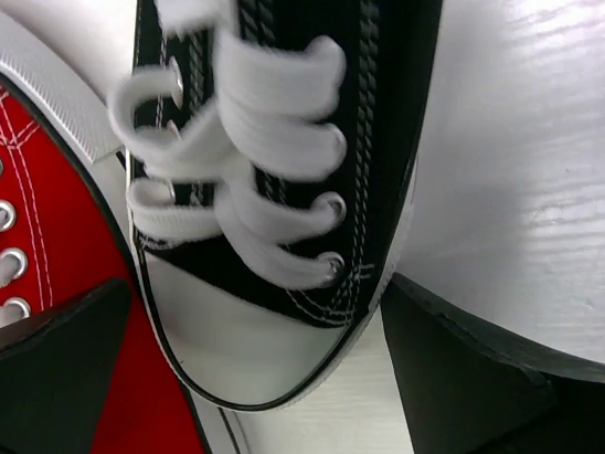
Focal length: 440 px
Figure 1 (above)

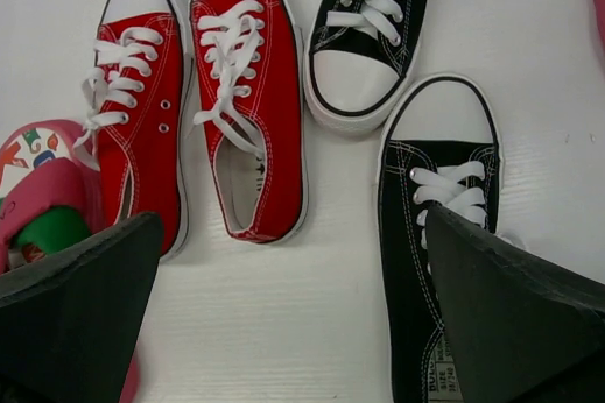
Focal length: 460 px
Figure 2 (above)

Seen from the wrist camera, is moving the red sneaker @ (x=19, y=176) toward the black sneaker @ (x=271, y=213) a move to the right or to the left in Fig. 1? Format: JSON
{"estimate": "right"}

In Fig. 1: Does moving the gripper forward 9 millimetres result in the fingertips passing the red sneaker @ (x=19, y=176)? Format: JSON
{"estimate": false}

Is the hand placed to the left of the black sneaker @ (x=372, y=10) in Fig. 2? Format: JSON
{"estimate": true}

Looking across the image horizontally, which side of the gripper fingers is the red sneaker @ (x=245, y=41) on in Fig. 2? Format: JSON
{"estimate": "left"}

